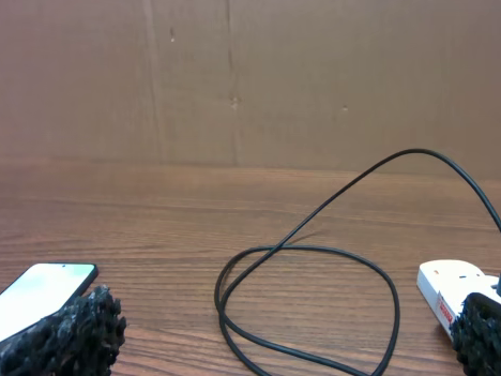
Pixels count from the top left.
- Is the end effector's horizontal position to the right of the white adapter seen at (452,279)?
Options: Yes | No
- No
- In the photo, is the white adapter seen at (452,279) right or left of the phone seen at (50,283)?
Options: right | left
- right
